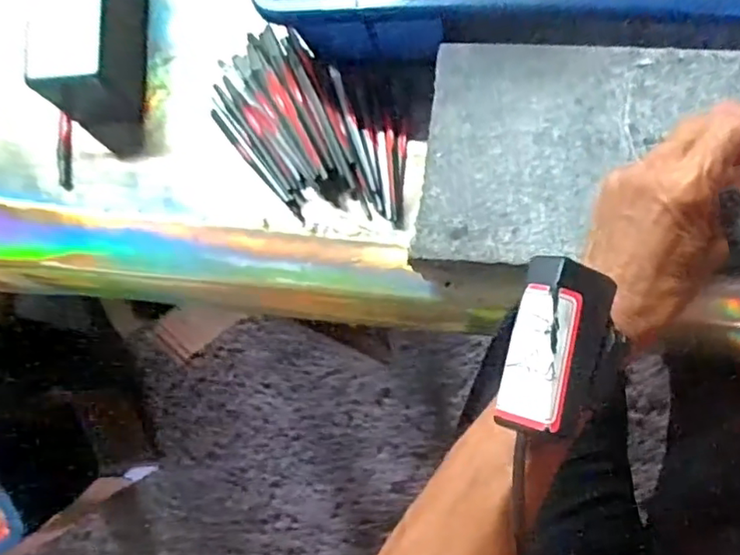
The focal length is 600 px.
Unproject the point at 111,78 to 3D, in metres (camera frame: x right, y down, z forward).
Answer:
(-0.163, -0.126, 0.450)

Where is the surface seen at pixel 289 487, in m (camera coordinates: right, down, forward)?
(-0.121, 0.330, 0.942)

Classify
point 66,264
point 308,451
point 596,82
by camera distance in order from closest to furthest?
point 596,82 → point 66,264 → point 308,451

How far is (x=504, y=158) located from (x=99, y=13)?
0.927 ft

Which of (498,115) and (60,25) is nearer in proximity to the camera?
(498,115)

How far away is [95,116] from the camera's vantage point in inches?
17.88

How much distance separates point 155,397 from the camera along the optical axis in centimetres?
97.6

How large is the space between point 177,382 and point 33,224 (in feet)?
1.752

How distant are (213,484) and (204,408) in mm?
118

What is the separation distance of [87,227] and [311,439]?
55.9 centimetres

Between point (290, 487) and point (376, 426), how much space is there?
0.566 feet

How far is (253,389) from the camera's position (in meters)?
0.975

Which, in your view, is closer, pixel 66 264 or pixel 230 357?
pixel 66 264

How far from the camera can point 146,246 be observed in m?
0.472

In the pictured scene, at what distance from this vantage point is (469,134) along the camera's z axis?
35.7 centimetres

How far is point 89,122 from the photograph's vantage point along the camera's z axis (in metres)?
0.461

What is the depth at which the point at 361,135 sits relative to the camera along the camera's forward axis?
0.424 meters

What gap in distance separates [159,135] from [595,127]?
0.981ft

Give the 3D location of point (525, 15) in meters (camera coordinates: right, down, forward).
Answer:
(0.097, -0.158, 0.378)

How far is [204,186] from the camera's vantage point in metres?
0.451

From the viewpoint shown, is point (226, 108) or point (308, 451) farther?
point (308, 451)

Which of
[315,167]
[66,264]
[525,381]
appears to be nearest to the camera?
[525,381]

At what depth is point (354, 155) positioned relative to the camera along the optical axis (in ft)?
1.375
